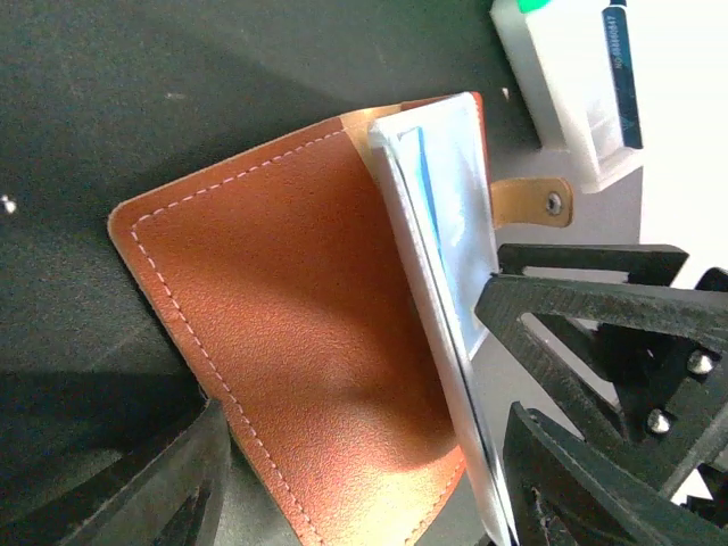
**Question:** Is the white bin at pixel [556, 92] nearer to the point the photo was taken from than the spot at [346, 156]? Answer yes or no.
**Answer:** no

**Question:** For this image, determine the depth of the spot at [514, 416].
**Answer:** 9.0 centimetres

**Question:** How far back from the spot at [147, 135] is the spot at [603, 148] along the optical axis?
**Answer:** 14.1 centimetres

